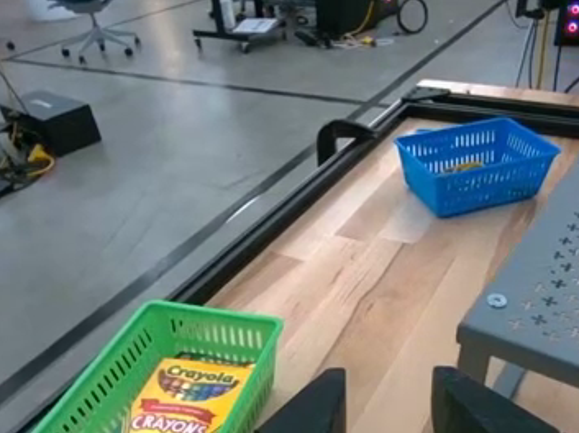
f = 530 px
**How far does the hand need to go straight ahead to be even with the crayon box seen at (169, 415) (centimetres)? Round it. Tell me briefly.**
Around 20 cm to go.

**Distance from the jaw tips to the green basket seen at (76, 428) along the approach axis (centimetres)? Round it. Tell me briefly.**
Something like 18 cm.

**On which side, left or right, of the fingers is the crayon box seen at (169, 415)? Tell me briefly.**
I'd say left.

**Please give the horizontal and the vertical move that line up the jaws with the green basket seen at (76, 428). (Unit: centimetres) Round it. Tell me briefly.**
Move 18 cm to the left and 14 cm down.

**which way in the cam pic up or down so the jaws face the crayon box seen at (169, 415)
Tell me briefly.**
The answer is down.

